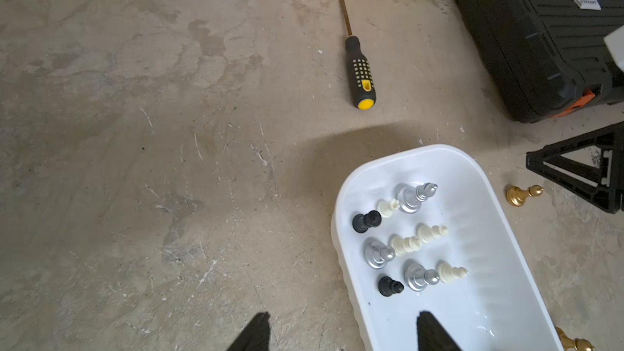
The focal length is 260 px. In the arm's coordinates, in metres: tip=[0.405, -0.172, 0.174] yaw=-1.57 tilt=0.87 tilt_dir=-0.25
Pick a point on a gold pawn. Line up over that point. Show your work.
Gold pawn: at (517, 195)
Going straight down, the gripper lands at: (296, 303)
Error right in the image ≈ 0.272 m
Error up in the image ≈ 0.116 m
Image right, in the arm's axes = (cos(yaw), sin(yaw)) = (cos(-1.57), sin(-1.57)) = (0.001, -1.000)
Image up, in the arm's axes = (-sin(yaw), cos(yaw)) = (1.000, 0.001)
Move = error right × image right + error up × image up = 0.272 × (0.001, -1.000) + 0.116 × (1.000, 0.001) = (0.116, -0.272) m
Target = tip + move = (0.405, -0.172) + (0.116, -0.272) = (0.521, -0.444) m
Length of the move = √(0.116² + (-0.272)²) = 0.296 m
Lined up before moving (within 0.02 m)? 0.296 ≥ 0.02, so no
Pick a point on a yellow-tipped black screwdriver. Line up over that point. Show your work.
Yellow-tipped black screwdriver: at (358, 68)
Going straight down, the gripper lands at: (296, 303)
Error right in the image ≈ 0.051 m
Error up in the image ≈ 0.235 m
Image right, in the arm's axes = (cos(yaw), sin(yaw)) = (cos(-1.57), sin(-1.57)) = (0.001, -1.000)
Image up, in the arm's axes = (-sin(yaw), cos(yaw)) = (1.000, 0.001)
Move = error right × image right + error up × image up = 0.051 × (0.001, -1.000) + 0.235 × (1.000, 0.001) = (0.235, -0.051) m
Target = tip + move = (0.405, -0.172) + (0.235, -0.051) = (0.640, -0.223) m
Length of the move = √(0.235² + (-0.051)²) = 0.240 m
Lined up before moving (within 0.02 m)? 0.240 ≥ 0.02, so no
